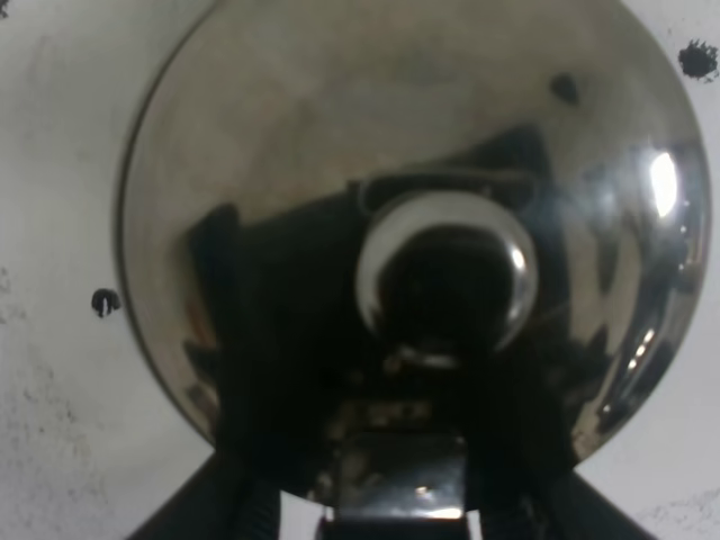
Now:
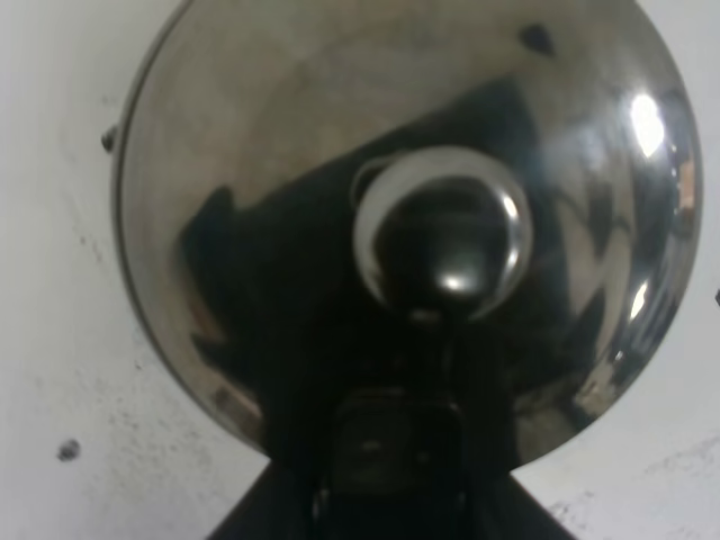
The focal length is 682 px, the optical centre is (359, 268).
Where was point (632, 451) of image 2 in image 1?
[619, 494]
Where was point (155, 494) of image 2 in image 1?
[21, 488]
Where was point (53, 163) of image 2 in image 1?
out of view
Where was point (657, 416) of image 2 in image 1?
[655, 457]
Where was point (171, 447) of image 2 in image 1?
[46, 433]
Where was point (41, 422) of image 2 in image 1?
out of view
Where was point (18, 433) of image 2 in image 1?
out of view
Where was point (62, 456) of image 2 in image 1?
out of view
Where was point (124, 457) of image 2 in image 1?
out of view
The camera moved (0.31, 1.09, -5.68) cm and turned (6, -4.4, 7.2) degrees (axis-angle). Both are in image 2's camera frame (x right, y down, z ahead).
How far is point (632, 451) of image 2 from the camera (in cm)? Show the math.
Same point in image 1: (619, 494)
Lens distortion: small
With the camera's turn undone = (619, 494) rotated by (-6, 4.4, -7.2) degrees = (726, 545)
Parallax in x = 726 − 632 = 94 px
Pixels from centre = 726 − 359 = 367 px
Depth = (focal length × move right − pixels from centre × move ahead) / parallax = (682 × 0.31 − 367 × (-5.68)) / 94 = (211.42 − (-2084.56)) / 94 = 2295.98 / 94 = 24.4 cm
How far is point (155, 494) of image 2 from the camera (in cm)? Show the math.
Same point in image 1: (21, 488)
Lens distortion: small
With the camera's turn undone = (21, 488) rotated by (-6, 4.4, -7.2) degrees = (106, 599)
Parallax in y = 599 − 494 = 105 px
Pixels from centre = 599 − 268 = 331 px
Depth = (focal length × move down − pixels from centre × move ahead) / parallax = (682 × 1.09 − 331 × (-5.68)) / 105 = (743.38 − (-1880.08)) / 105 = 2623.46 / 105 = 25.0 cm
